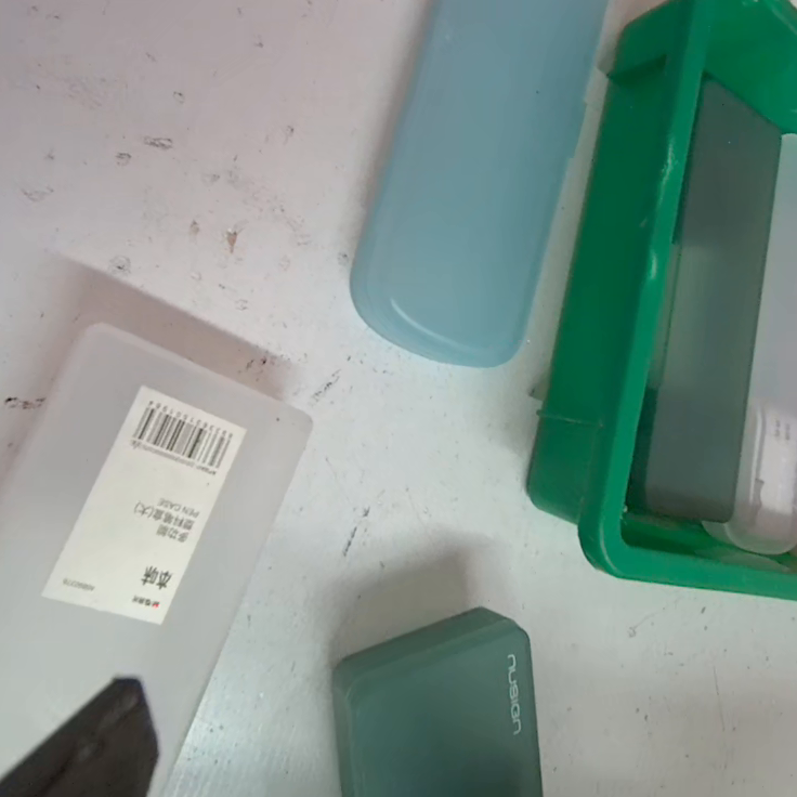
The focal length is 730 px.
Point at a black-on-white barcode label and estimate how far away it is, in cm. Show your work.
Pixel: (153, 496)
Opposite edges: (92, 489), (198, 536)
Apparent size = sqrt((198 - 92)**2 + (536 - 489)**2) = 116 px
Real size ~ 3.1 cm
Depth = focal length * real size / apparent size = 730 * 3.1 / 116 = 19.5 cm
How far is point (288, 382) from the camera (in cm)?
25.4
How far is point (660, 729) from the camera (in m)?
0.368
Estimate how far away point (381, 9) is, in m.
0.278
